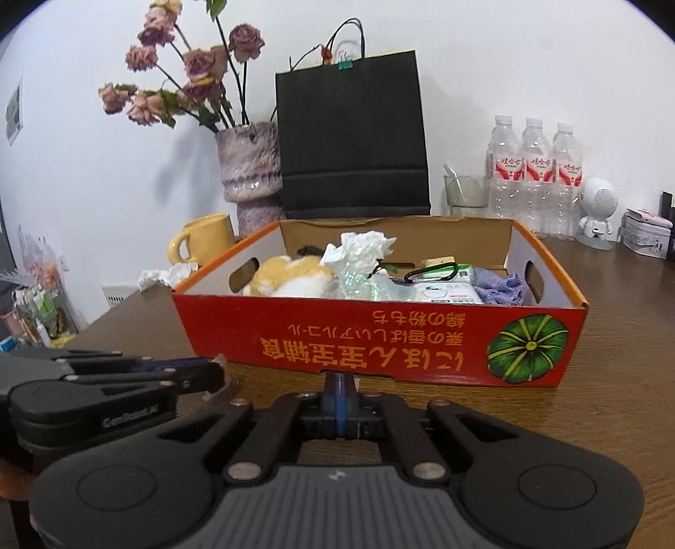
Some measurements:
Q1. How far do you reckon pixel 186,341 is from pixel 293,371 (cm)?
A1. 14.4 cm

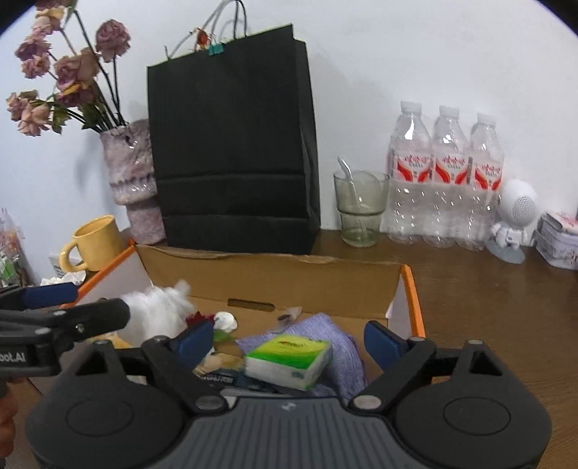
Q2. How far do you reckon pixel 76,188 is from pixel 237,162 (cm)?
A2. 65.4 cm

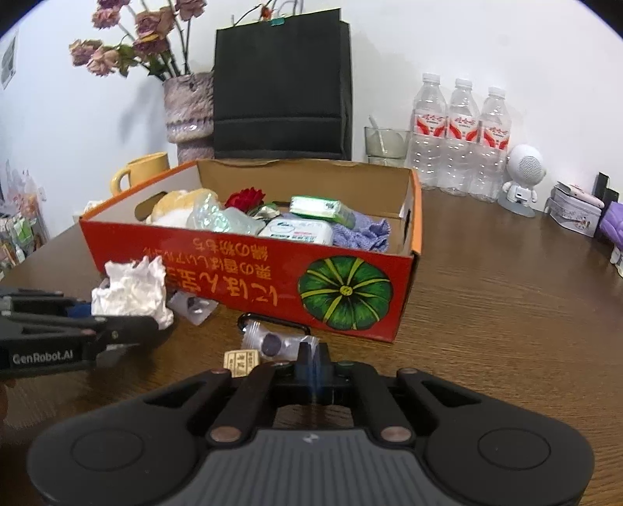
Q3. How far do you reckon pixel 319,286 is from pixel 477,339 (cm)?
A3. 12.9 cm

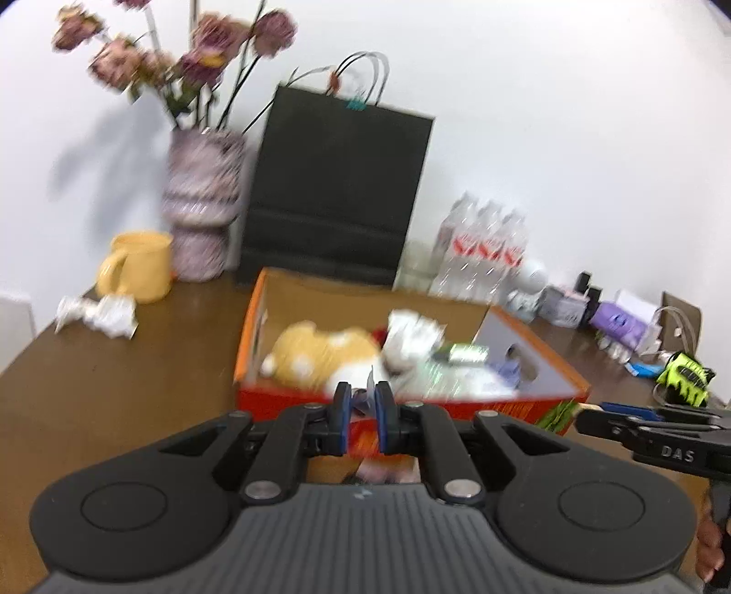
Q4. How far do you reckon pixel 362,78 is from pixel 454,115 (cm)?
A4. 19.4 cm

